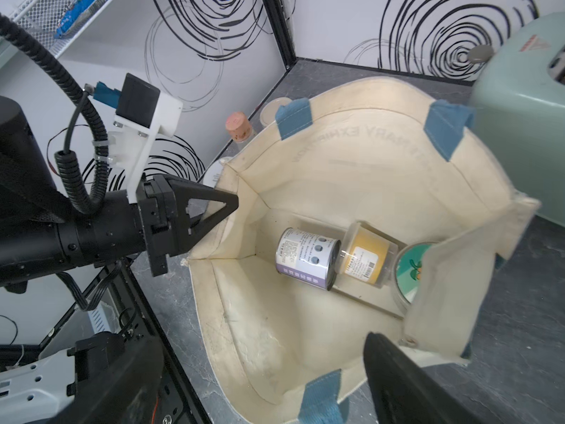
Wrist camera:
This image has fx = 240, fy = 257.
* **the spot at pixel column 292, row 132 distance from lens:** 26.7 cm
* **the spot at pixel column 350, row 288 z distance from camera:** 37.9 cm
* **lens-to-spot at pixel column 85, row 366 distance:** 31.2 cm
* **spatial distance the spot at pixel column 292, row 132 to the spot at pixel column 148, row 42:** 42.7 cm
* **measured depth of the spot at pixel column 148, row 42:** 46.6 cm
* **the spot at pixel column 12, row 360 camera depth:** 50.3 cm
